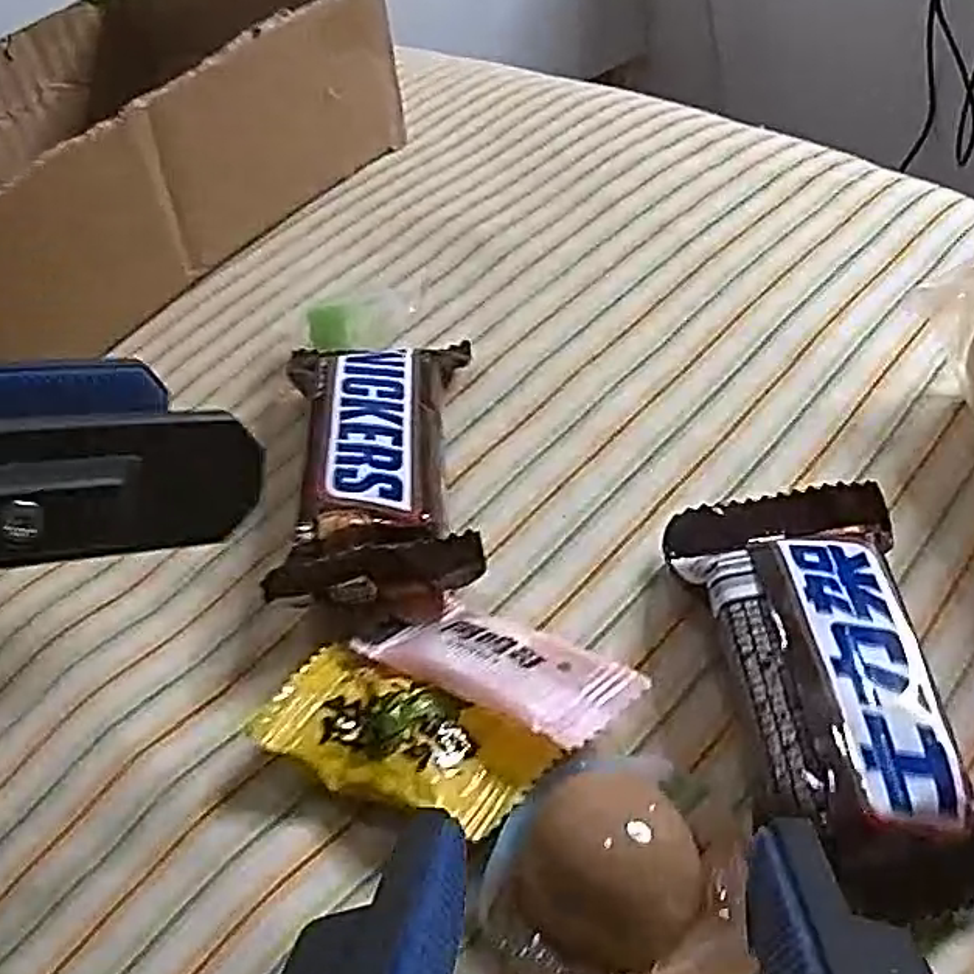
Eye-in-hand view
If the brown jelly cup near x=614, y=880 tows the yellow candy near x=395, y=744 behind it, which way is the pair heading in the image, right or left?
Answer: Right.
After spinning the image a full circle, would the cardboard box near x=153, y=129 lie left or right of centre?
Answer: Left.
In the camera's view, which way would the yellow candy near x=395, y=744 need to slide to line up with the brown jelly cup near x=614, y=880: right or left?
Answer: Right.
